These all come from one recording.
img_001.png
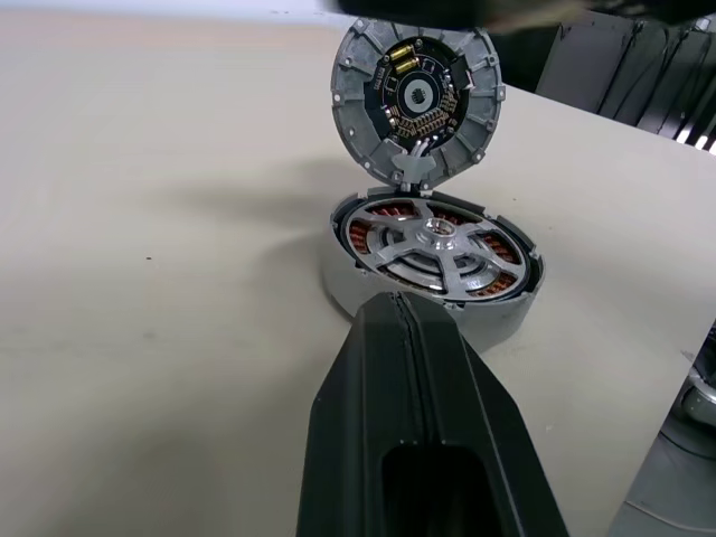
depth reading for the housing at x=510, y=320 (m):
0.172
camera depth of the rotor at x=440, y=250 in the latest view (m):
0.180
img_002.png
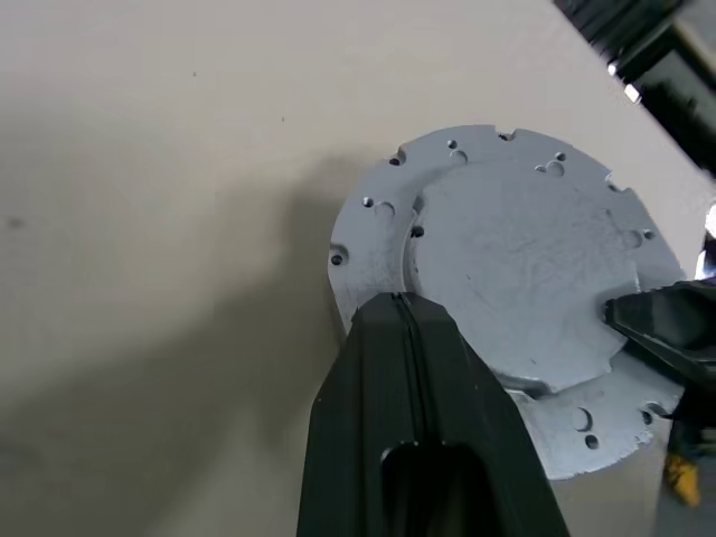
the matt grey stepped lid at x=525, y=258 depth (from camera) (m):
0.112
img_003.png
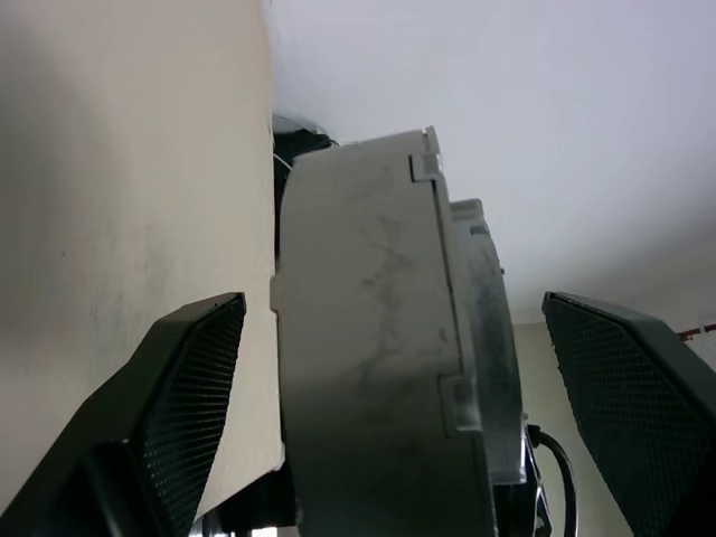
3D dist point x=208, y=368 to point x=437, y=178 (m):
0.059
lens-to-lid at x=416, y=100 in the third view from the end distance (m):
0.190
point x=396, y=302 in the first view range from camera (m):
0.088
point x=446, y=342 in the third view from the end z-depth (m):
0.072
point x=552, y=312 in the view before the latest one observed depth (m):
0.107
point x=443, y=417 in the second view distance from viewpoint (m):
0.060
